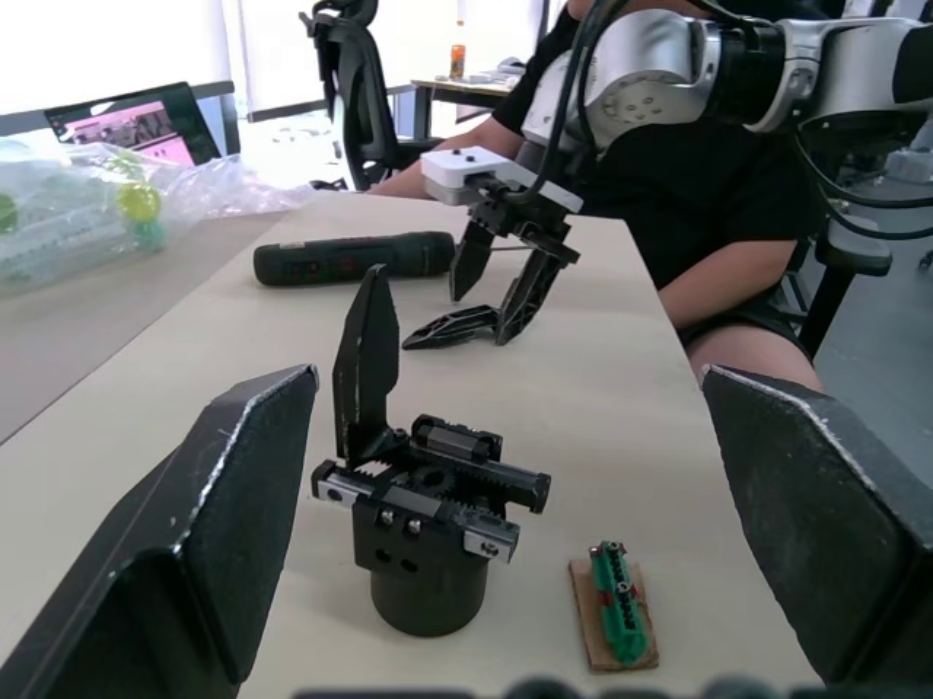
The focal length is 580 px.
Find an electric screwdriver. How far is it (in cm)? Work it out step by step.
Position in the image: (423, 254)
Edge pixels: (352, 239), (356, 280)
Apparent span = √((356 − 352)² + (280 − 239)²) = 41 px
Real span ≈ 3.5 cm
Depth = focal length × real span ÷ apparent span = 580 × 3.5 ÷ 41 = 49.5 cm
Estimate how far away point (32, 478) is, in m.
0.282
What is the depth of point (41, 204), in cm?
45.2
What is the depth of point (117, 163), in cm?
52.8
